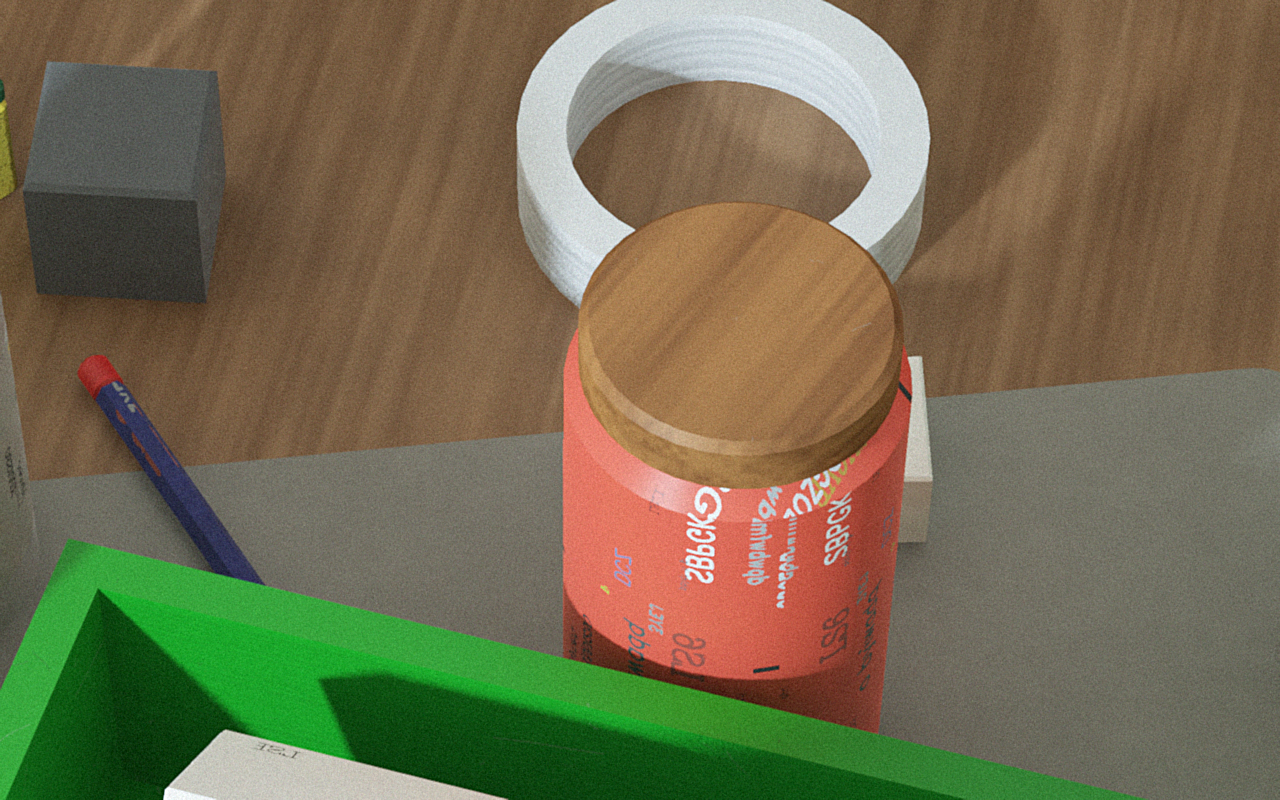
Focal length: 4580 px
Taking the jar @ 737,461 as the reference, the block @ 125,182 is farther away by 6.9 inches.
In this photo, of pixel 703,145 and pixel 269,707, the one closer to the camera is pixel 269,707.
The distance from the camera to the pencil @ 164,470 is 41.6 inches.
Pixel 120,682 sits 38.6 inches from the camera.
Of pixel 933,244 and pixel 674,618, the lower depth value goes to pixel 674,618.
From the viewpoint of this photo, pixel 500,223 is 43.9 inches away.
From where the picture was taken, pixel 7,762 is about 36.5 inches away.
